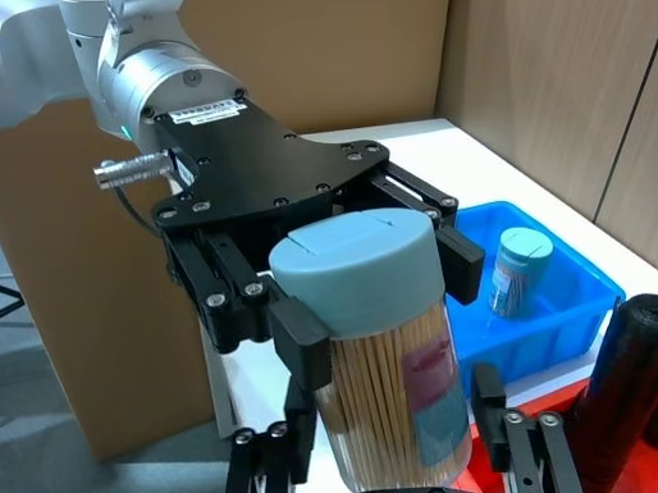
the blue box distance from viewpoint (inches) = 16
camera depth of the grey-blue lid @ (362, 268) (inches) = 5
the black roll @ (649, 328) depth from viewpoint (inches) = 11
